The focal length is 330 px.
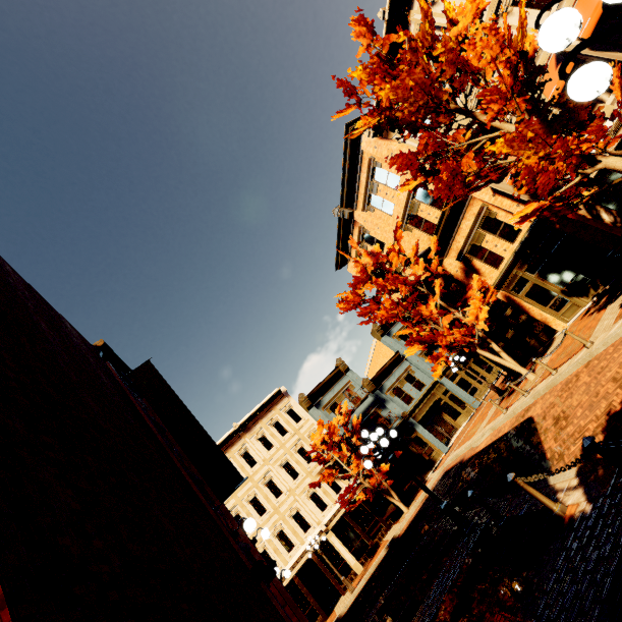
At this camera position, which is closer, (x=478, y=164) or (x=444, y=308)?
(x=478, y=164)

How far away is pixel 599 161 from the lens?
8.18 m

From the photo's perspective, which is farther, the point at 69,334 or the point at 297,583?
the point at 297,583

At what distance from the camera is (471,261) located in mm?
18740

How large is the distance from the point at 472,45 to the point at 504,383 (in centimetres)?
2262

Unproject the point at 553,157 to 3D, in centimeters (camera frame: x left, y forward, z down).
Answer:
(-608, 829, -386)

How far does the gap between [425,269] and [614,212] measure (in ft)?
30.1

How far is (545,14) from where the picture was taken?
450 inches

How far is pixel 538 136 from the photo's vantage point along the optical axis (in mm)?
8055

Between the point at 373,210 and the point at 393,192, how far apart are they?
214cm

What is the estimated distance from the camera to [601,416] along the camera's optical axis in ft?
23.3

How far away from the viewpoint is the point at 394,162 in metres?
9.44

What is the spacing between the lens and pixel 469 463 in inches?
620

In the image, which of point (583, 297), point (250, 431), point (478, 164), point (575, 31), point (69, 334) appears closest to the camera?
point (575, 31)

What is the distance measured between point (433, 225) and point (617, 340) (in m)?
11.6

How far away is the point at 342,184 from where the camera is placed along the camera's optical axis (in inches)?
851

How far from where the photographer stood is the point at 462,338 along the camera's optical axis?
15.6m

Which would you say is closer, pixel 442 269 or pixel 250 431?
pixel 442 269

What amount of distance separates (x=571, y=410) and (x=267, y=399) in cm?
2301

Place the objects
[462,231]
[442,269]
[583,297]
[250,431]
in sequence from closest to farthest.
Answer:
[583,297] < [462,231] < [442,269] < [250,431]

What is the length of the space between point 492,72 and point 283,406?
85.0ft

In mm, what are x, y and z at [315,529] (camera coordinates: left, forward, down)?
(-257, 23389, 15672)

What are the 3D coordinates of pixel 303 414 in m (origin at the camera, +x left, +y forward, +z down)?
(0.66, 28.45, 9.07)
